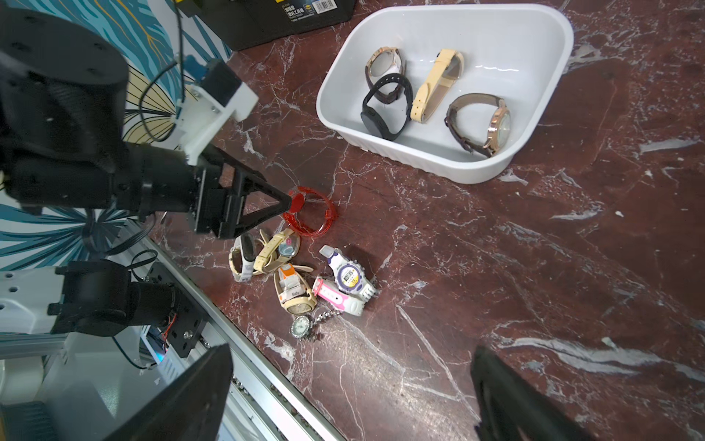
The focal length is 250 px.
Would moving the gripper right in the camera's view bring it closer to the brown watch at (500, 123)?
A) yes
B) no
A) yes
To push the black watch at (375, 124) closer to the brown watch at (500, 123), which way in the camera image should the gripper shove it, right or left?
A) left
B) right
B) right
